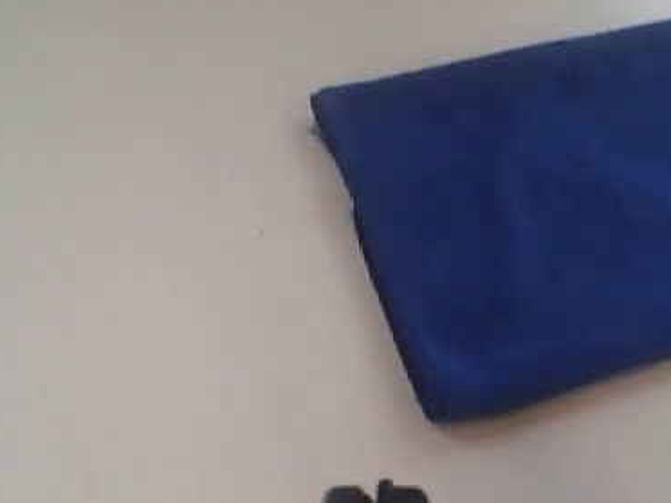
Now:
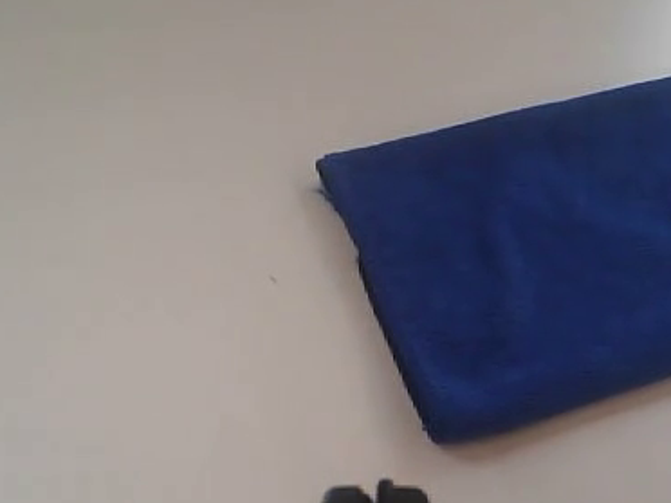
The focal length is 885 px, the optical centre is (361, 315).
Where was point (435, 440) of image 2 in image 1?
[434, 420]
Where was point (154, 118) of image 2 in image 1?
[130, 36]
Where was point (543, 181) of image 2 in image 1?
[557, 131]
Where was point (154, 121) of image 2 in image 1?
[130, 40]
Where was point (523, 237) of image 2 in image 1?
[533, 194]
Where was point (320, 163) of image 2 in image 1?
[314, 98]
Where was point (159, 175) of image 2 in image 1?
[136, 105]
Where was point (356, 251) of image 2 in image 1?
[351, 203]
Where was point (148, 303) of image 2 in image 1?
[124, 254]
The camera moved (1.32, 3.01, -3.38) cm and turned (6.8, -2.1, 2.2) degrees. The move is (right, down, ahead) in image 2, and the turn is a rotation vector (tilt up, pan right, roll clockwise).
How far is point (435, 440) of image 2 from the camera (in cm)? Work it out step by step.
Same point in image 1: (434, 420)
Lens distortion: small
Corrected for the turn = (434, 420) rotated by (-6.8, 2.1, -2.2) degrees = (475, 526)
Disparity in y = 526 − 440 = 86 px
Pixels from centre = 526 − 315 = 211 px
Depth = (focal length × move down − pixels from centre × move ahead) / disparity = (885 × 3.01 − 211 × (-3.38)) / 86 = (2663.85 − (-713.18)) / 86 = 3377.03 / 86 = 39.3 cm
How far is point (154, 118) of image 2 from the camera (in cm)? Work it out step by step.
Same point in image 1: (130, 36)
Lens distortion: small
Corrected for the turn = (130, 36) rotated by (-6.8, 2.1, -2.2) degrees = (162, 158)
Disparity in y = 158 − 118 = 40 px
Pixels from centre = 158 − 315 = -157 px
Depth = (focal length × move down − pixels from centre × move ahead) / disparity = (885 × 3.01 − (-157) × (-3.38)) / 40 = (2663.85 − 530.66) / 40 = 2133.19 / 40 = 53.3 cm
